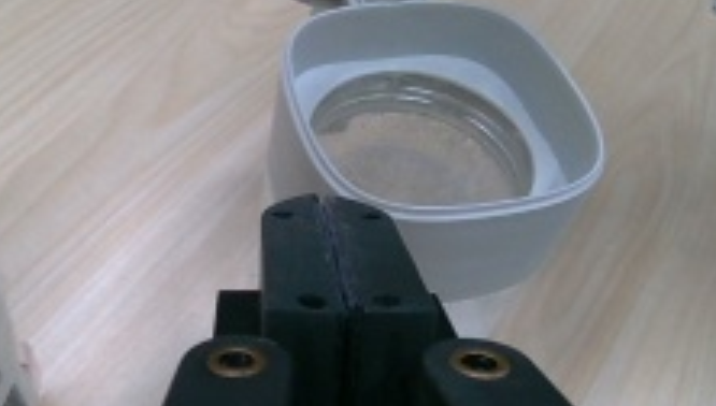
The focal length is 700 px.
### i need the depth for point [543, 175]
~18.8 centimeters.

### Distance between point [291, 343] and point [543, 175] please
~12.0 centimeters.

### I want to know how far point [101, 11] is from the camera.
~34.0 centimeters.

